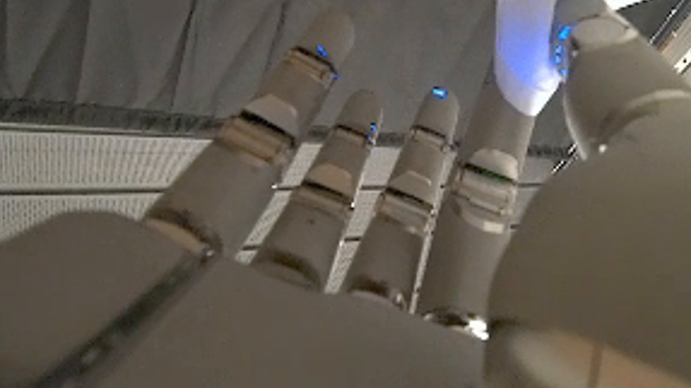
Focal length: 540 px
> which of the point at (22, 10) and the point at (461, 32) does the camera see from farther away
point at (461, 32)
> How far would I have to move to get from the point at (461, 32) to the point at (208, 27) in a straight line (cm)?
33.7
> In this picture, how far from the camera is the point at (237, 80) (cm)?
71.0
> Please tell me the depth of the point at (213, 8) as seen from the camera. (Unit: cm)
63.1
> Where along the depth axis is the point at (20, 66), counting from the camera (cm)?
62.7
